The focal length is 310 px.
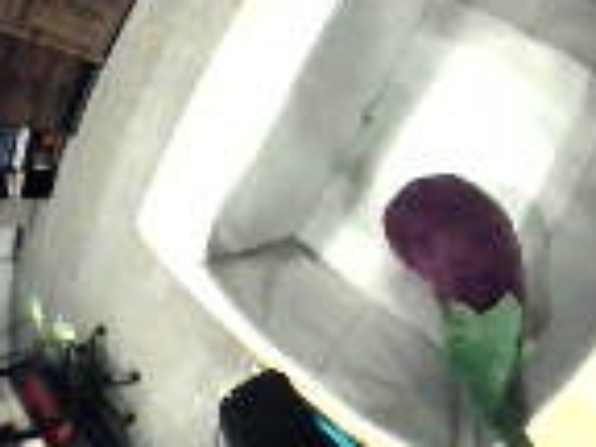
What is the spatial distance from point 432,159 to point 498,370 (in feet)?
0.637

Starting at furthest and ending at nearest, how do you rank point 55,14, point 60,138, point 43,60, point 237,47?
point 60,138
point 43,60
point 55,14
point 237,47

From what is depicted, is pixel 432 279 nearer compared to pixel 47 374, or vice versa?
pixel 432 279

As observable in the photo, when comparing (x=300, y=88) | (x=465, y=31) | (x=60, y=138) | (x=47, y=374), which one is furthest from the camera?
(x=60, y=138)

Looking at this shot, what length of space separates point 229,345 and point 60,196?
1.749m

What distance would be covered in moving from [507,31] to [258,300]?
33.5 cm

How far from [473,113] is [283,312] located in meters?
0.246

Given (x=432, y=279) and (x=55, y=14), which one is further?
(x=55, y=14)

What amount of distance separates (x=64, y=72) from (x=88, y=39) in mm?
284

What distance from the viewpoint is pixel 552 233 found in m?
0.239

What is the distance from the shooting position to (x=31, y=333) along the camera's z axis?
8.265 feet

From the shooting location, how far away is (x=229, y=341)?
55.69 inches

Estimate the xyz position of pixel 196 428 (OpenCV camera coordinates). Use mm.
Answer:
(-561, 1191, 1599)

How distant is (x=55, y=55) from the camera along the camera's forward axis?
142.0 cm

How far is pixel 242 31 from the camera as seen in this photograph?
361 millimetres

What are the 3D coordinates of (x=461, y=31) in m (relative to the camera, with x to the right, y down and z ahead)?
(0.166, -0.186, 0.254)

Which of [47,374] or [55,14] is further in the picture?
[47,374]

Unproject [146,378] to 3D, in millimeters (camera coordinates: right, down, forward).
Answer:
(-902, 974, 1724)

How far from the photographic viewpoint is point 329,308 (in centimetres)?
26.8

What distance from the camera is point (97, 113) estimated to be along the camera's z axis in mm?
1718

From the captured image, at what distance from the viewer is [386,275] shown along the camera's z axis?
315 millimetres

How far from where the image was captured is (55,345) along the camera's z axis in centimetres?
212.6

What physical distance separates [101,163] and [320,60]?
199.2cm
